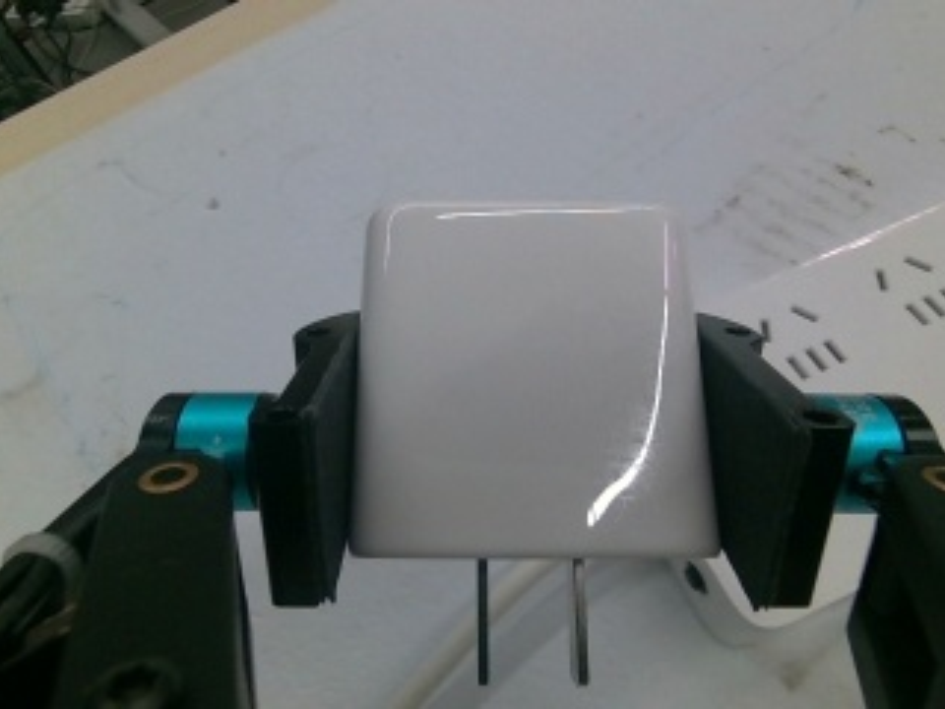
The width across the white plug adapter at pixel (530, 444) works out to 4.1 cm.
